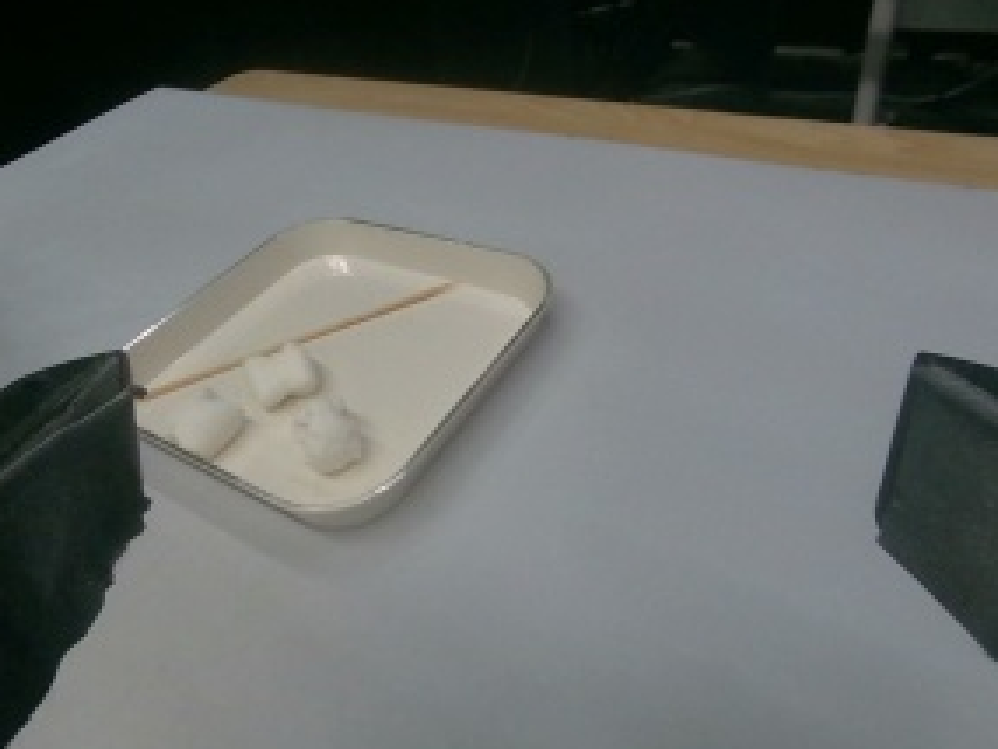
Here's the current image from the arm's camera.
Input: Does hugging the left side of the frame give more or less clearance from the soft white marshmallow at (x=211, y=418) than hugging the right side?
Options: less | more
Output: less
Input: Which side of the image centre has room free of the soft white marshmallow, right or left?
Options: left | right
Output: right
